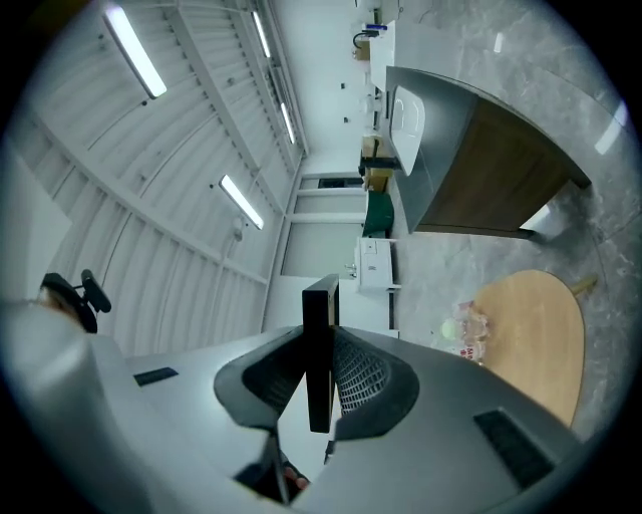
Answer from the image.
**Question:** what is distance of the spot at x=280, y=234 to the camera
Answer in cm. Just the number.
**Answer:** 398

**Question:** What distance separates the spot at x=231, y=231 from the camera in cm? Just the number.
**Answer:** 235

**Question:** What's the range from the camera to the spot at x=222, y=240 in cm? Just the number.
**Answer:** 216

